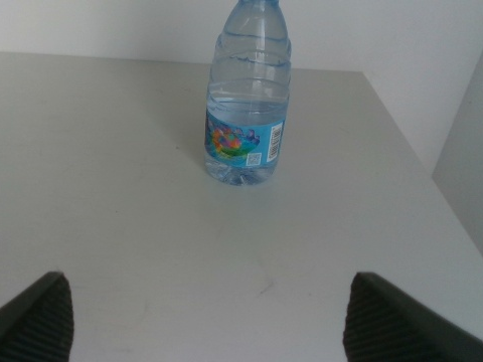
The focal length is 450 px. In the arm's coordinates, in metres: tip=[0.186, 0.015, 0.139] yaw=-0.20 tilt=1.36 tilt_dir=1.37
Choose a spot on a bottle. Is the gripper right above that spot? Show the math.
Bottle: pixel (247, 97)
Going straight down, the gripper lands: below the picture
Gap right in the picture ~ 0.038 m
Gap up in the picture ~ 0.242 m
Picture right, in the arm's axes = (cos(yaw), sin(yaw)) = (cos(-0.20), sin(-0.20)) = (0.980, -0.199)
Picture up, in the arm's axes = (-sin(yaw), cos(yaw)) = (0.199, 0.980)
Move = gap right * picture right + gap up * picture up = 0.038 * (0.980, -0.199) + 0.242 * (0.199, 0.980) = (0.085, 0.230) m
Goal = tip + move = (0.186, 0.015) + (0.085, 0.230) = (0.271, 0.245) m
Length of the move = sqrt(0.085**2 + 0.230**2) = 0.245 m
Lined up (within 0.02 m)? 0.245 >= 0.02, so no
